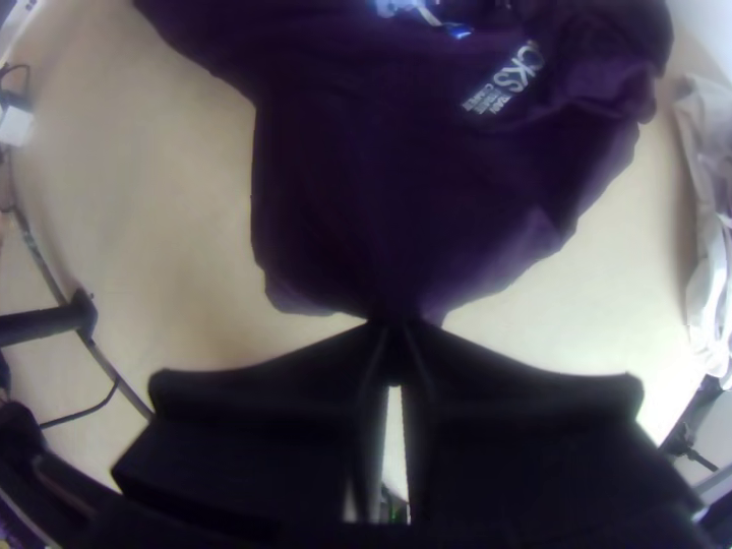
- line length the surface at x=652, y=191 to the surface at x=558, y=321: 160 mm
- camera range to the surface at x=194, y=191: 277 mm
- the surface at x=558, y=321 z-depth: 260 mm
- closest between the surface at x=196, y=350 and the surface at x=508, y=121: The surface at x=508, y=121
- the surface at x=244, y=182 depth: 273 mm
